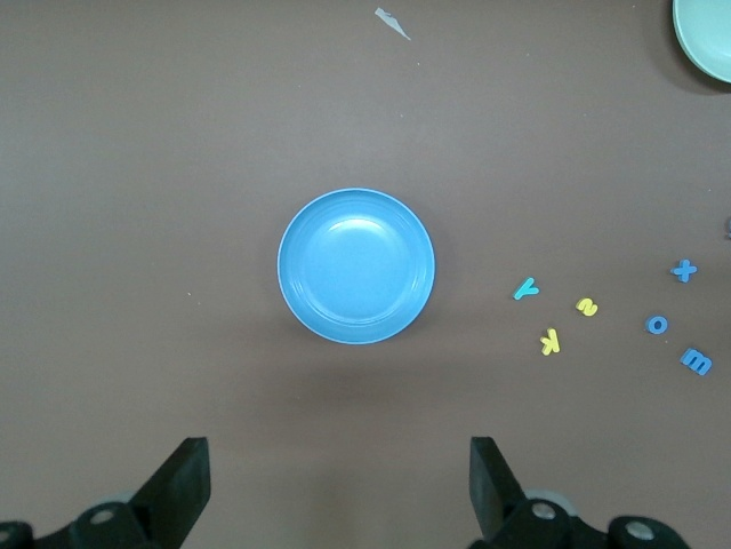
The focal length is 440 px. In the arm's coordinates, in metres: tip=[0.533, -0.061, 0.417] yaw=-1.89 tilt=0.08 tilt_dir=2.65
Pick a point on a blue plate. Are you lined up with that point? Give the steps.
Blue plate: at (356, 252)
Where the gripper would land: (365, 272)
Offset right in the image ~ -0.011 m
Offset up in the image ~ 0.026 m
Image right, in the arm's axes = (cos(yaw), sin(yaw)) = (cos(-1.89), sin(-1.89)) = (-0.314, -0.949)
Image up, in the arm's axes = (-sin(yaw), cos(yaw)) = (0.949, -0.314)
Move = offset right * image right + offset up * image up = -0.011 * (-0.314, -0.949) + 0.026 * (0.949, -0.314) = (0.028, 0.002) m
Goal = tip + move = (0.533, -0.061) + (0.028, 0.002) = (0.561, -0.059) m
Distance to move = sqrt(0.028**2 + 0.002**2) = 0.028 m
Lined up (within 0.02 m)? 0.028 >= 0.02, so no
